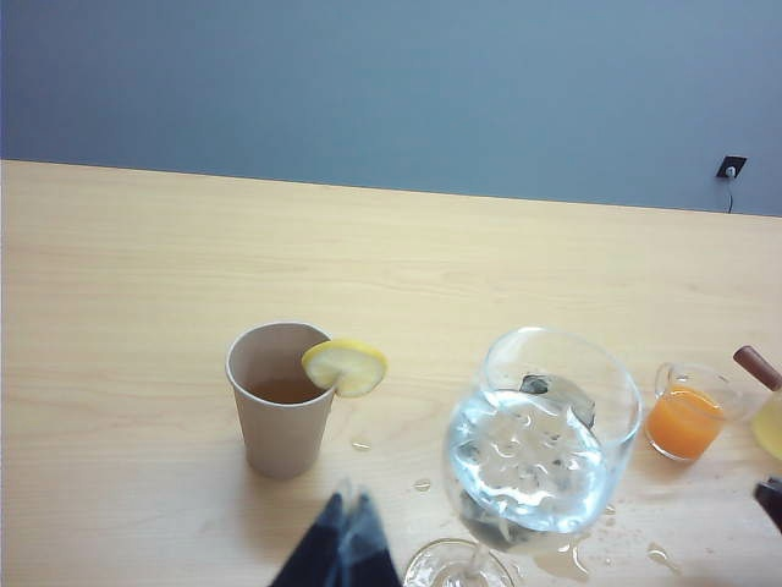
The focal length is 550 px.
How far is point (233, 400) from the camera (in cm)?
44.0
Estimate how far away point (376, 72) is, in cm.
156.6
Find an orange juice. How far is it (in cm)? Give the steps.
Location: (686, 421)
Edges: (669, 452), (700, 391)
Apparent size = √((700 − 669)² + (452 − 391)²) = 68 px
Real size ≈ 5.6 cm
Depth = focal length × real size ÷ apparent size = 550 × 5.6 ÷ 68 = 45.3 cm
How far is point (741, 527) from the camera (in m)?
0.417
